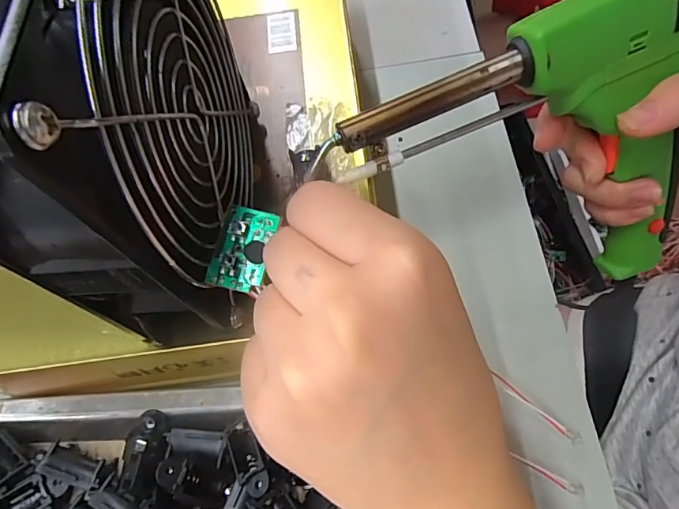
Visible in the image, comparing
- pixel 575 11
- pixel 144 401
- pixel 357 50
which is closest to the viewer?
pixel 575 11

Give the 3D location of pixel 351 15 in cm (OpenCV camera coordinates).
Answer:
(1.0, -16.3, 33.9)

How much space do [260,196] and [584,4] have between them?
0.15 m

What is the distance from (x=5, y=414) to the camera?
220 millimetres

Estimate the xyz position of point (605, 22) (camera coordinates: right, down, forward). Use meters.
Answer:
(0.104, -0.088, 0.182)

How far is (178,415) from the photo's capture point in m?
0.21

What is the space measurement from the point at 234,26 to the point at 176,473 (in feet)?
0.76

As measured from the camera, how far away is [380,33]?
0.33m

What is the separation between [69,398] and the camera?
219 mm

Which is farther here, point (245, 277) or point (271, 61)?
point (271, 61)

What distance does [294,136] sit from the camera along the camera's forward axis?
23.4 cm

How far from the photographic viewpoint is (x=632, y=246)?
252 millimetres

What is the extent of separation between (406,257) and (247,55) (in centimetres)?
19.4

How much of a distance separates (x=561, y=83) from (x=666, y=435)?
270mm

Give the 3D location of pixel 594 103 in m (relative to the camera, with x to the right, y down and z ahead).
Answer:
(0.111, -0.064, 0.200)

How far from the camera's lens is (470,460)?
0.393 ft

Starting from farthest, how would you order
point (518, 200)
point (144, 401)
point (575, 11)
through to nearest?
point (518, 200), point (144, 401), point (575, 11)

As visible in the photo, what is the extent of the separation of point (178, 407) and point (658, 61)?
0.26 meters

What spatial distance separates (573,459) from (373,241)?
0.16 m

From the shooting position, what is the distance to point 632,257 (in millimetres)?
251

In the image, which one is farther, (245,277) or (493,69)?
(493,69)

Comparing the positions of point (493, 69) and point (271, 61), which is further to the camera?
point (271, 61)

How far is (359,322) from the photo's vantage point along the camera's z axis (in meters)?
0.11
